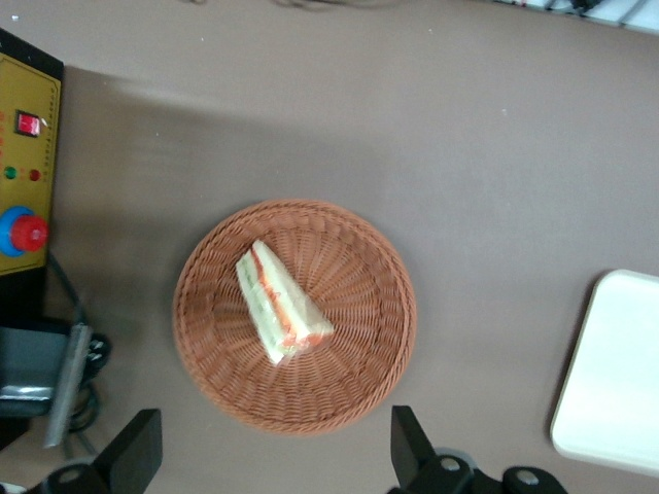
<question>The basket — how wide is it in reality?</question>
<answer>0.293 m</answer>
<question>How far away does the basket sit from the point where this was shot?</question>
<answer>0.514 m</answer>
